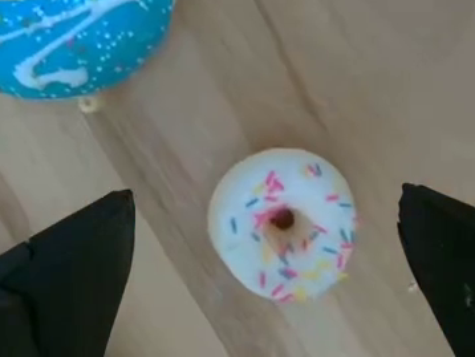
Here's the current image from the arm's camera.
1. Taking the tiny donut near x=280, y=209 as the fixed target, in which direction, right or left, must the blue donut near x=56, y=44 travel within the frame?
right
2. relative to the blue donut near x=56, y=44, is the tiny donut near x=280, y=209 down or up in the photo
down
